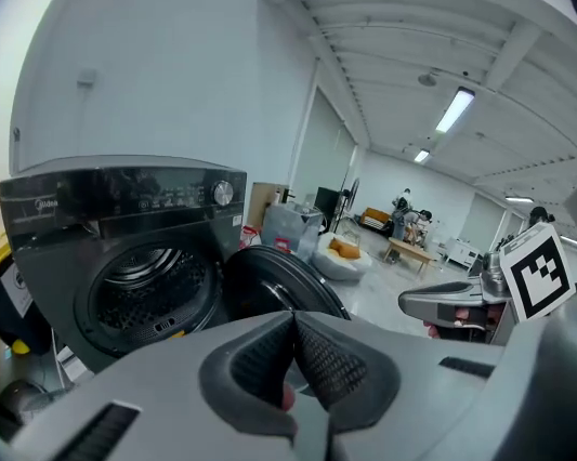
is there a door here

yes

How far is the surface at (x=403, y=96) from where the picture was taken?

1.9 m

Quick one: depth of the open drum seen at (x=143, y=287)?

0.5 m

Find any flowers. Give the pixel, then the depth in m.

I can't find the flowers in this picture.

